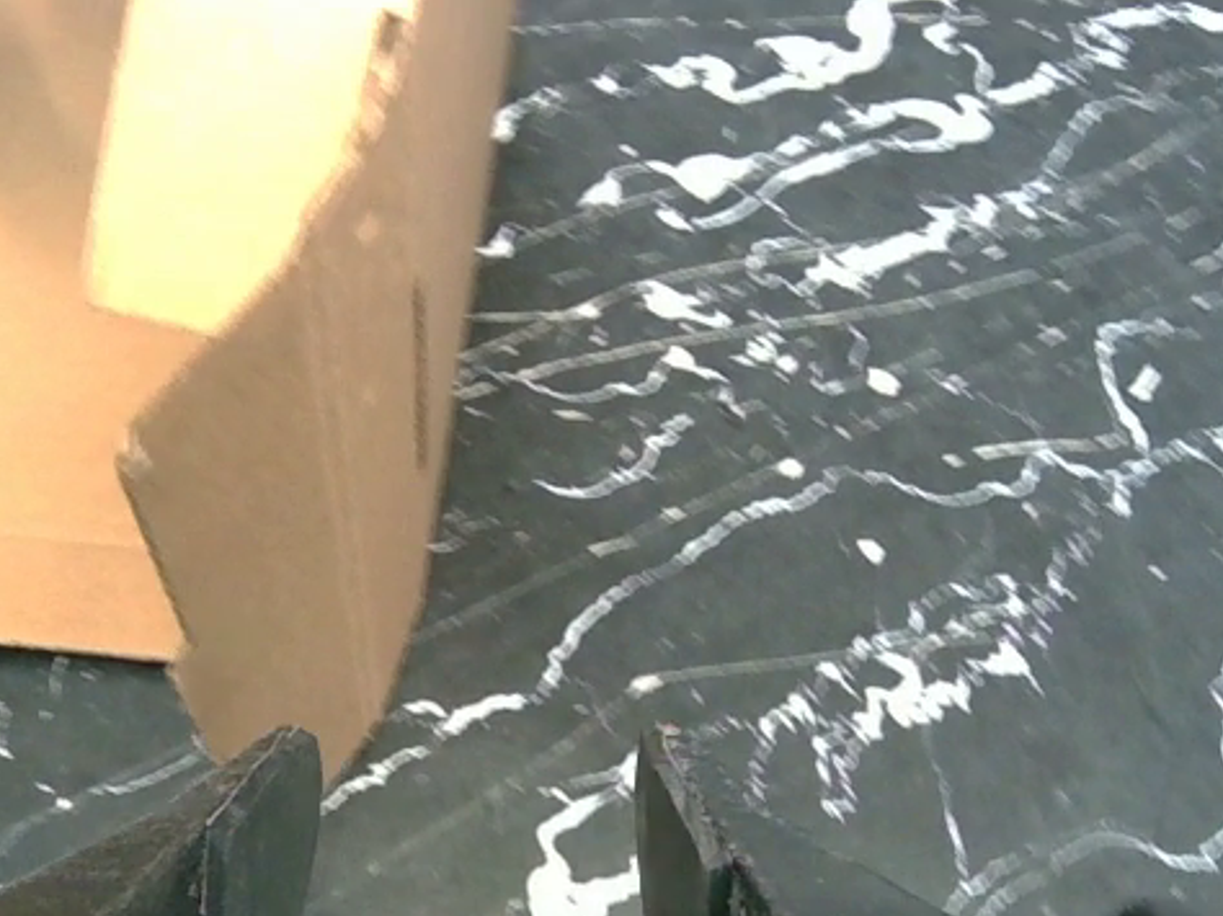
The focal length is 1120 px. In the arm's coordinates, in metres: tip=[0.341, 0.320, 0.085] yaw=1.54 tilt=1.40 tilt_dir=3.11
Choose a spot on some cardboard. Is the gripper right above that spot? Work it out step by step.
Cardboard: pixel (58, 362)
Going straight down, the gripper lands at: (480, 900)
Error right in the image: about -0.103 m
Error up in the image: about 0.129 m
Image right, in the arm's axes = (cos(yaw), sin(yaw)) = (cos(1.54), sin(1.54)) = (0.031, 1.000)
Image up, in the arm's axes = (-sin(yaw), cos(yaw)) = (-1.000, 0.031)
Move = error right * image right + error up * image up = -0.103 * (0.031, 1.000) + 0.129 * (-1.000, 0.031) = (-0.132, -0.099) m
Target = tip + move = (0.341, 0.320) + (-0.132, -0.099) = (0.209, 0.221) m
Distance to move = sqrt((-0.132)^2 + (-0.099)^2) = 0.165 m
Lined up (within 0.02 m)? 0.165 >= 0.02, so no
